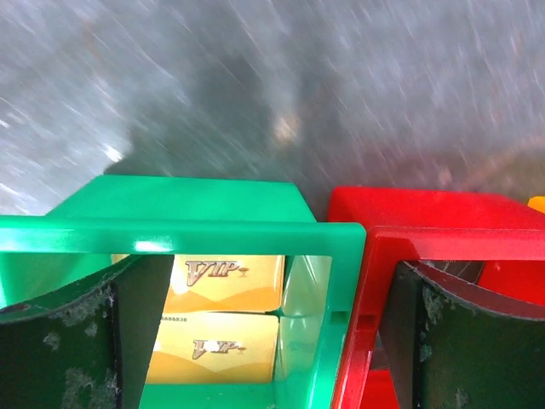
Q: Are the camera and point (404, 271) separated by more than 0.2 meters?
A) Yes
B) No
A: B
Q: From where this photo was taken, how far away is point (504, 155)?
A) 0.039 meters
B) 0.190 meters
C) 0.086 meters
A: B
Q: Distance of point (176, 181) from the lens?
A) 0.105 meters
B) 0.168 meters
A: B
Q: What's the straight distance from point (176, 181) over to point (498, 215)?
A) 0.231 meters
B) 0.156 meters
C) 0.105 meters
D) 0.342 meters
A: B
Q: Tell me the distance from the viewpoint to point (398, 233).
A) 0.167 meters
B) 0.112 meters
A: B
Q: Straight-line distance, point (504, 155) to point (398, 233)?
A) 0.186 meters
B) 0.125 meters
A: B
